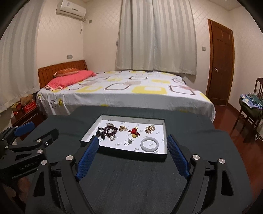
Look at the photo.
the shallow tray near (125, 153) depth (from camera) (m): 0.310
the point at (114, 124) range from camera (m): 0.493
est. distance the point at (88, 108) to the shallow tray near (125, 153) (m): 0.526
